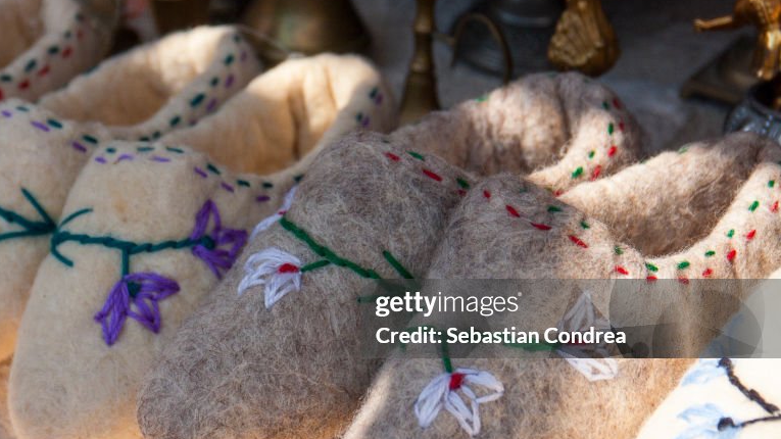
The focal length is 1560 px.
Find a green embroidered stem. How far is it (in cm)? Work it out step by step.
Position in the image: (118, 243)
Opposite edges: (51, 241), (212, 247)
Size in pixels = sqrt((212 - 51)^2 + (247 - 241)^2) = 161 px
Real size ≈ 7.5 cm
Distance = focal length * real size / size in pixels = 1560 * 7.5 / 161 = 72.7 cm
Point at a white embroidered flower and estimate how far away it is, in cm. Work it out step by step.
Position in the image: (457, 397)
Opposite edges: (415, 410), (501, 384)
Size in pixels = sqrt((501 - 415)^2 + (410 - 384)^2) = 90 px
Real size ≈ 3.5 cm
Distance = focal length * real size / size in pixels = 1560 * 3.5 / 90 = 60.7 cm
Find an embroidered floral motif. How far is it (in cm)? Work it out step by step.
Position in the image: (152, 286)
Opposite edges: (62, 262), (246, 236)
Size in pixels = sqrt((246 - 62)^2 + (262 - 236)^2) = 186 px
Real size ≈ 8.6 cm
Distance = focal length * real size / size in pixels = 1560 * 8.6 / 186 = 72.1 cm
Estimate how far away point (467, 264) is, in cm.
64.1
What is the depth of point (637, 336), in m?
0.62
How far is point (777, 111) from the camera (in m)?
0.78
